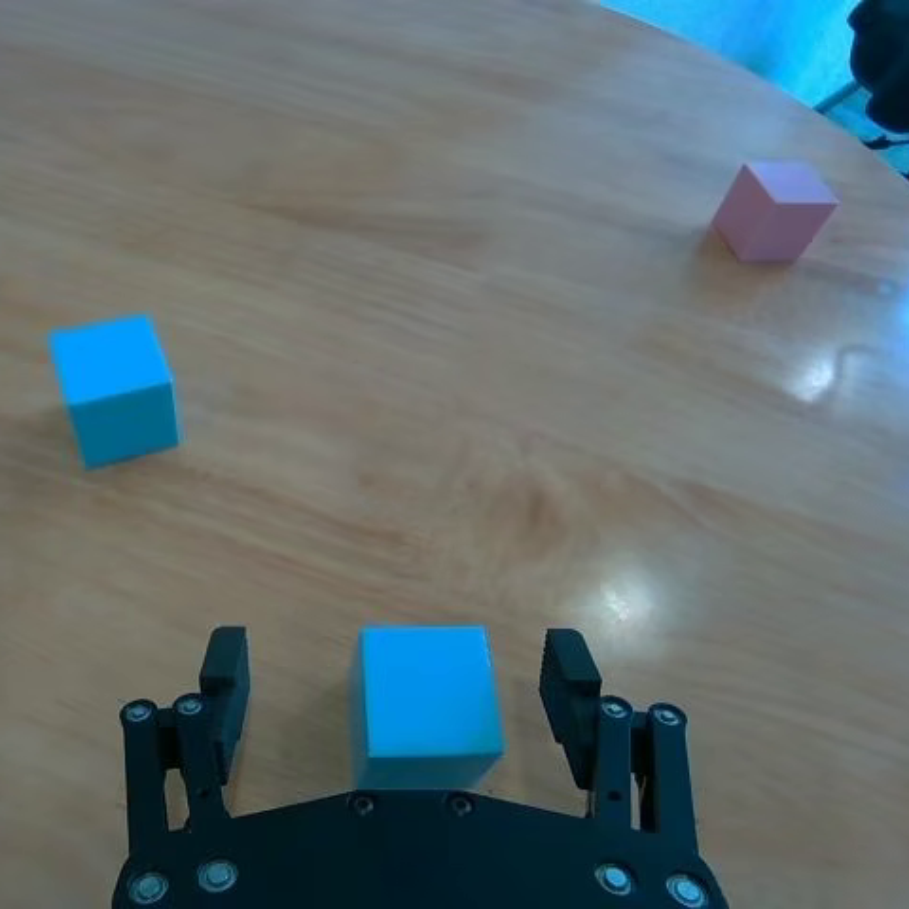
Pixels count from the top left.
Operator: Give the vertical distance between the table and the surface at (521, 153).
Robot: Approximately 0.0 centimetres.
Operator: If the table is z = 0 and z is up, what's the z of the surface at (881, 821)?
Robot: Approximately 0.0 centimetres.
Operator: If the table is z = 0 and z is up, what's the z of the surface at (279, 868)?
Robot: Approximately 7.9 centimetres.
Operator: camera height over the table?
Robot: Approximately 19.1 centimetres.
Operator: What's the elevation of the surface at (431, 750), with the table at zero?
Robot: Approximately 3.1 centimetres.
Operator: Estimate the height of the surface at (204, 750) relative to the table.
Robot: Approximately 5.5 centimetres.
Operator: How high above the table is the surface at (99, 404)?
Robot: Approximately 2.7 centimetres.
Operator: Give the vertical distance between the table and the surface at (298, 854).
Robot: Approximately 7.9 centimetres.
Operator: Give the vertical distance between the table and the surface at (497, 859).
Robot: Approximately 8.1 centimetres.
